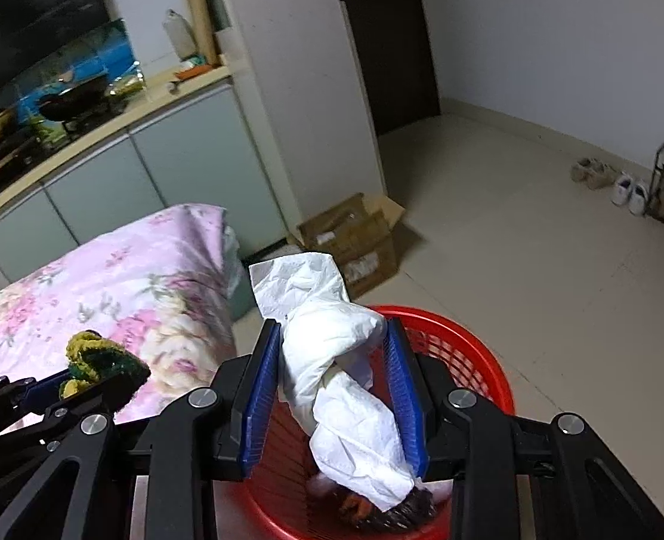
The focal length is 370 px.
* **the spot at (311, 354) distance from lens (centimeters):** 10.4
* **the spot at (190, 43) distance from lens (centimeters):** 125.0
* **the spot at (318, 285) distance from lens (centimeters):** 14.0
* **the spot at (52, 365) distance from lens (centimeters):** 32.3
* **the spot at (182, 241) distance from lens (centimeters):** 45.1
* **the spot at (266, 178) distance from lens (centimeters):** 132.0
